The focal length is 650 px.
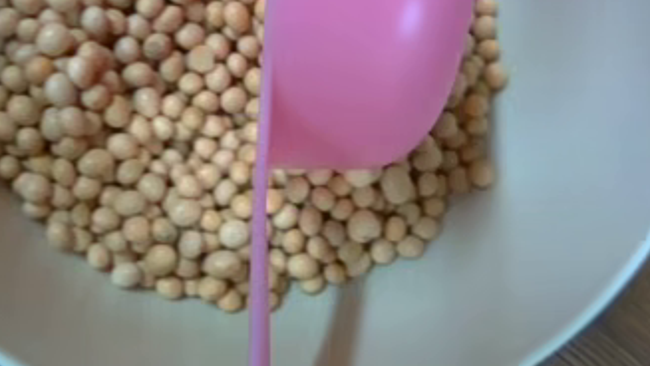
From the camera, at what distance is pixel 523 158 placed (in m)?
0.164

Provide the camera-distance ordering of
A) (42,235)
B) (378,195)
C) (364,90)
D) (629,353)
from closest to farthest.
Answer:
1. (364,90)
2. (42,235)
3. (378,195)
4. (629,353)

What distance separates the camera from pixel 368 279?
0.165 metres

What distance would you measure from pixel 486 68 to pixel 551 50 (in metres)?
0.017

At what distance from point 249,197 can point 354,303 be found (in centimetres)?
3.6

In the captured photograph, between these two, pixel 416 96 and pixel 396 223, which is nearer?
pixel 416 96

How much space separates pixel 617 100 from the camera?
5.70 inches

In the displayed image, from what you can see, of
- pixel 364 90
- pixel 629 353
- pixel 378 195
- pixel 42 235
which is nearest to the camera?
pixel 364 90

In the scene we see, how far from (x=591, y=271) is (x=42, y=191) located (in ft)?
0.383

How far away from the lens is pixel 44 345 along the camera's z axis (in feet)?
0.359

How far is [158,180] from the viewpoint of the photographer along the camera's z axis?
15.1 centimetres

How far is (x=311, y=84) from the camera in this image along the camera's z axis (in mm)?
113

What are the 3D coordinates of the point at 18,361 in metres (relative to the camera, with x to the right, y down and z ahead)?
(-0.051, 0.030, 0.101)

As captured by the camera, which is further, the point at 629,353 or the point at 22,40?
the point at 629,353

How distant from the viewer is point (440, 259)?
161mm

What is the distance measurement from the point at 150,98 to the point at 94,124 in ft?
0.048

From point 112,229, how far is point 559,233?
99 mm

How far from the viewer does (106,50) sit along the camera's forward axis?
0.151 m

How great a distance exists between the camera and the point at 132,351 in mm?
123

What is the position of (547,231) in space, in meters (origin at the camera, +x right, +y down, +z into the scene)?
(0.047, 0.011, 0.143)

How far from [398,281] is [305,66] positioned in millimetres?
70

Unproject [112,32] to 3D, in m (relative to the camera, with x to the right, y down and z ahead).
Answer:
(-0.051, -0.036, 0.151)

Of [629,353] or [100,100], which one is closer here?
[100,100]
